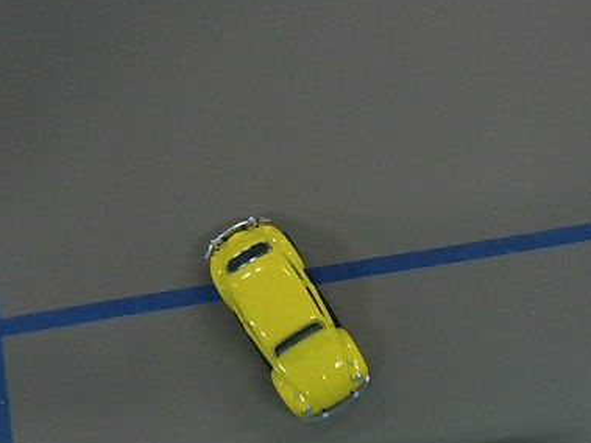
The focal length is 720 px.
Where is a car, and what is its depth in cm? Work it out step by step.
Location: (320, 370)
Opposite edges: (231, 225), (339, 406)
Apparent size = √((339 − 231)² + (406 − 225)²) = 211 px
Real size ≈ 11.8 cm
Distance = focal length × real size / apparent size = 720 × 11.8 / 211 = 40.3 cm
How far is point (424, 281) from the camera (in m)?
0.411
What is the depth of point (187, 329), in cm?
40.4
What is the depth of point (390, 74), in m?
0.426
